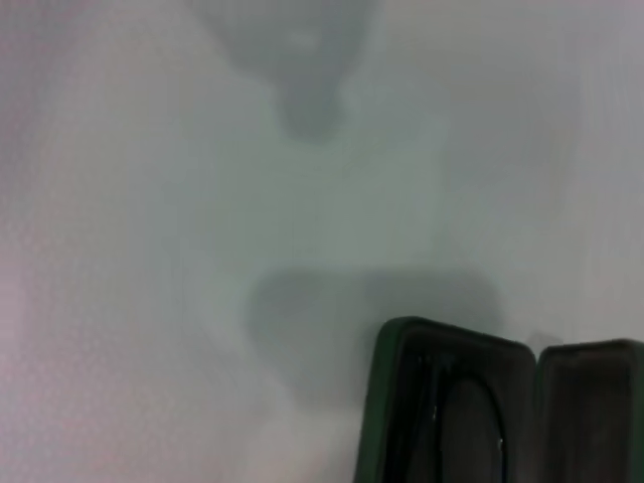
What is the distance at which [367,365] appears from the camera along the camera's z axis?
8.78 inches

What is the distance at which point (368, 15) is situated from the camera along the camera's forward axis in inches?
9.30

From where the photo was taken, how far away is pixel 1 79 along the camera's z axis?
7.09 inches

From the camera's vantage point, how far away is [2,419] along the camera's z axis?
6.79 inches

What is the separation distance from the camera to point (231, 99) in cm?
21.0
